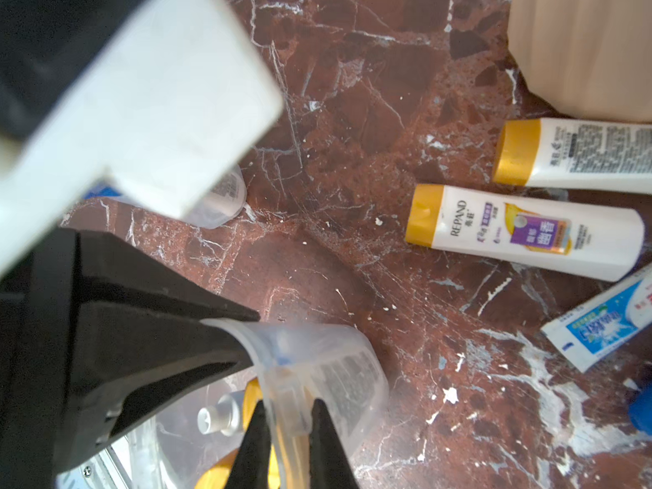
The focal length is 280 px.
Teleop check — nudging the hand 20 cm forward, would it still be short of the toothpaste tube located at (608,318)? True or false?

false

Where is the toothpaste tube located at (608,318) left-right relative to the gripper fingers, and how far (cm)?

That's 18.9 cm right.

